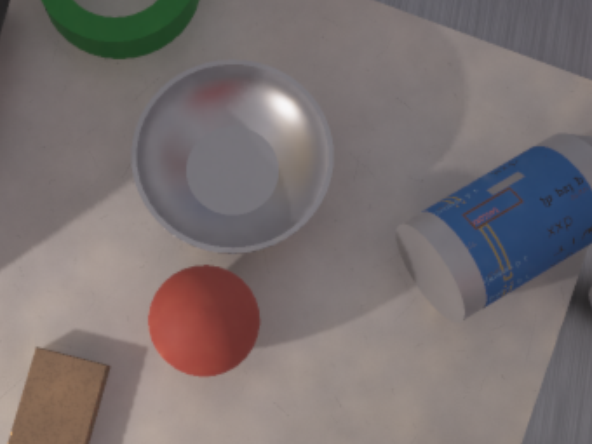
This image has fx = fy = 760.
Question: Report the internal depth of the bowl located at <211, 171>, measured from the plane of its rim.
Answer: 1.2 inches

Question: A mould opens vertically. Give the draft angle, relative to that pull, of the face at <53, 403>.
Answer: 90 deg

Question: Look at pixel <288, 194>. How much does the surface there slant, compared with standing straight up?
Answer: 58 deg

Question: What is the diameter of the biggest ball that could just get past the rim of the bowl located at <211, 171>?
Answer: 4.7 inches

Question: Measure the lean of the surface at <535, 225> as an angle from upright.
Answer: 76 deg

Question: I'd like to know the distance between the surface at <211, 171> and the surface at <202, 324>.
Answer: 4.9 inches

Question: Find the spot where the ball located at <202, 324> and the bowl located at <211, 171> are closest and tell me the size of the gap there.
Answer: 0.4 inches

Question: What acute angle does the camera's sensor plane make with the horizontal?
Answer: 15 deg

